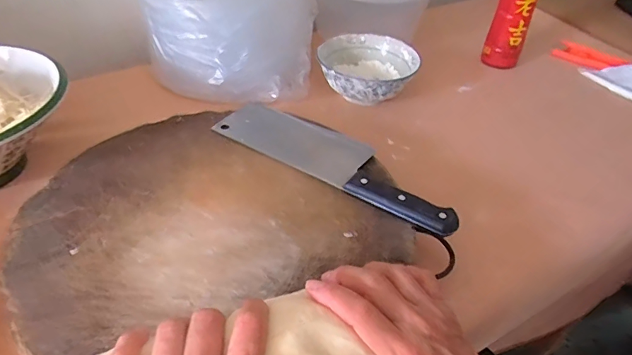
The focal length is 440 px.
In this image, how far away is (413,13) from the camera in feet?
2.638

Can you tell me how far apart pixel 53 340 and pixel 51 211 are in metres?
0.135

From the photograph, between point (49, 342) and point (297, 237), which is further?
point (297, 237)

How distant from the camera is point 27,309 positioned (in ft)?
1.086

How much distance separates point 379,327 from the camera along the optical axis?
27.9 centimetres

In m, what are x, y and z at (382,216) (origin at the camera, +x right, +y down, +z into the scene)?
(0.064, 0.037, 0.422)

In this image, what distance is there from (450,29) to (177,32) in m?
0.484

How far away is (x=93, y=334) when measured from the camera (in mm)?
320

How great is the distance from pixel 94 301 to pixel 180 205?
11.5 cm

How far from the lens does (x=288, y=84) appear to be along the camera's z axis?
0.639m

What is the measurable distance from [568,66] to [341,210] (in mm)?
600

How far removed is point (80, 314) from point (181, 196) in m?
0.138

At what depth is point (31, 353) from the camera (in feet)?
1.013

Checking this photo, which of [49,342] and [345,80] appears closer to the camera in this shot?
[49,342]

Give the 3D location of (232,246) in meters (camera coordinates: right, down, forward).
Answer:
(-0.074, 0.061, 0.386)

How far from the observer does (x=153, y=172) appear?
0.453m

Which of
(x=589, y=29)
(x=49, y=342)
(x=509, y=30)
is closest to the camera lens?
(x=49, y=342)

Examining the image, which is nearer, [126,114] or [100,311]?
[100,311]

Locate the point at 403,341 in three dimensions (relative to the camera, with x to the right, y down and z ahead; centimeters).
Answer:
(5.6, 10.5, 27.9)

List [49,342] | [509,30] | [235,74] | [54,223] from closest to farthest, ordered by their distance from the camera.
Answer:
[49,342]
[54,223]
[235,74]
[509,30]

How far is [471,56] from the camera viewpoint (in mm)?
791

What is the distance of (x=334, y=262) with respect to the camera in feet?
1.241

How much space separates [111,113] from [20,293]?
0.351 meters
